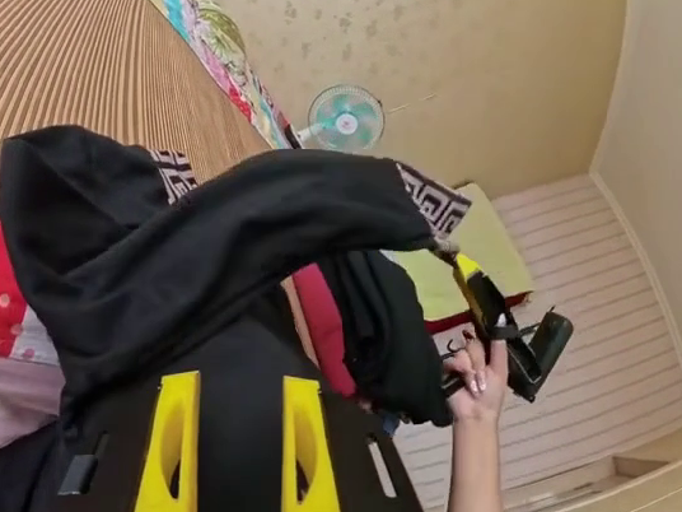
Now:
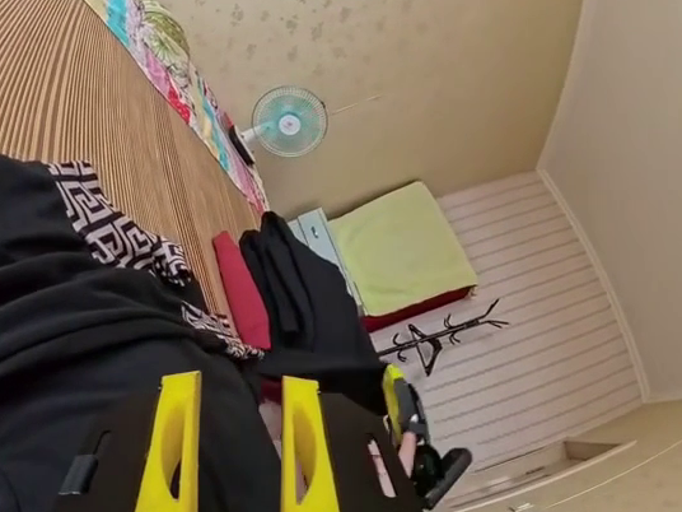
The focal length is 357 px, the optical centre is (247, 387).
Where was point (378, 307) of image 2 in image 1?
[436, 311]
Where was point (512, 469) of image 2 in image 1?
[558, 484]
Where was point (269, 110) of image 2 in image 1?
[325, 109]
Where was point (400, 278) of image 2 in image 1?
[456, 282]
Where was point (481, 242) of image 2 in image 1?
[536, 247]
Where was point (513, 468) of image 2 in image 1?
[560, 483]
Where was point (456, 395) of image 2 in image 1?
[508, 405]
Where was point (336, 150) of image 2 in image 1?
[391, 151]
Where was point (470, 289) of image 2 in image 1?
[525, 295]
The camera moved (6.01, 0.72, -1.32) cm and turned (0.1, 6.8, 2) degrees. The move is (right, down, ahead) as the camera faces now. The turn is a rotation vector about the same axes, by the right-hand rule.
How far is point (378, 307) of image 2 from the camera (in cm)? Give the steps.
Same point in image 1: (436, 311)
Lens distortion: too large to triangulate
Estimated depth ≈ 239.4 cm
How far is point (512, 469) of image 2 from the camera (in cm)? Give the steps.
Same point in image 1: (558, 484)
Lens distortion: too large to triangulate
Estimated depth ≈ 215.1 cm
